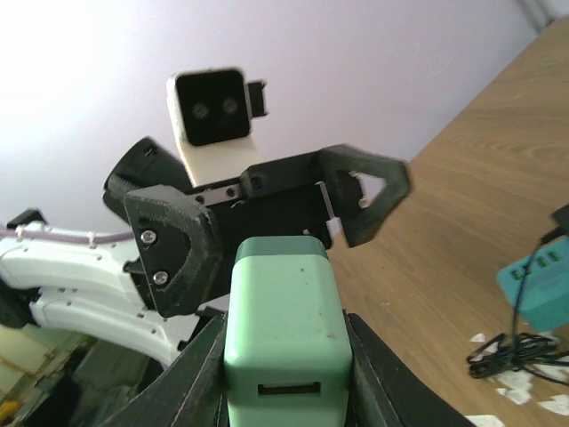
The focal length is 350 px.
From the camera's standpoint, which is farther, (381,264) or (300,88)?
(300,88)

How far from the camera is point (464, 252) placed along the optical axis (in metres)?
0.40

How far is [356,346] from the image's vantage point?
7.5cm

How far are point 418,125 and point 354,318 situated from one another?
0.68 m

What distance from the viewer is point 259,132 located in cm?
66.1

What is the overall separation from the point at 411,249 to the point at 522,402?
0.24m

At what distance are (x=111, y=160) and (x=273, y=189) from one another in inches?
21.02

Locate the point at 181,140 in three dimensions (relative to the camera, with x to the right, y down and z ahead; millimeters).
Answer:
(-62, -44, 207)

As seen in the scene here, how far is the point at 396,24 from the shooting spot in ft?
2.09

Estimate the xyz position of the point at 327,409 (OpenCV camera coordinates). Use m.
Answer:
(0.009, 0.041, 0.073)

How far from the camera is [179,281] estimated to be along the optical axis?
155 mm

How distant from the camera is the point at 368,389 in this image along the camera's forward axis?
2.54 inches

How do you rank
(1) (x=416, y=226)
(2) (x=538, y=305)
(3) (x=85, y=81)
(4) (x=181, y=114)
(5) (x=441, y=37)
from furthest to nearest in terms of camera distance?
(5) (x=441, y=37) > (3) (x=85, y=81) > (1) (x=416, y=226) > (2) (x=538, y=305) > (4) (x=181, y=114)

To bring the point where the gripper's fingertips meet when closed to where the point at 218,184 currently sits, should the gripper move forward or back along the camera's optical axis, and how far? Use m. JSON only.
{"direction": "forward", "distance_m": 0.113}

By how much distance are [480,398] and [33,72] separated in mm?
750

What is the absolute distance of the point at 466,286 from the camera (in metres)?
0.36

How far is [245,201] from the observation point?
20.9 centimetres

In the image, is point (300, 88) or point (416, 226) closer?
point (416, 226)

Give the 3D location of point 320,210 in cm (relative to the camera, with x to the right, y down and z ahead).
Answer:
(2.3, -0.3, 23.0)

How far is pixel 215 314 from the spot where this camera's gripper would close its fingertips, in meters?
0.34

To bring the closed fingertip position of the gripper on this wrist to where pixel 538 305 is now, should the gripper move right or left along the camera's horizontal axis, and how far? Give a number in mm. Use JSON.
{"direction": "right", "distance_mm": 193}

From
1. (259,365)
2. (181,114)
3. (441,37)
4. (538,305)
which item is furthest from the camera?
(441,37)

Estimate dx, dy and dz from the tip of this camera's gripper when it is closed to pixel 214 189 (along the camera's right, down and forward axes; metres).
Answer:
(-0.042, -0.048, 0.109)

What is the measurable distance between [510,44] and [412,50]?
20.5cm

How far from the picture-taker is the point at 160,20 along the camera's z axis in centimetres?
58.1

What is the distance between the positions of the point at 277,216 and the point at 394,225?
37.5 centimetres

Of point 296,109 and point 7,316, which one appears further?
point 296,109
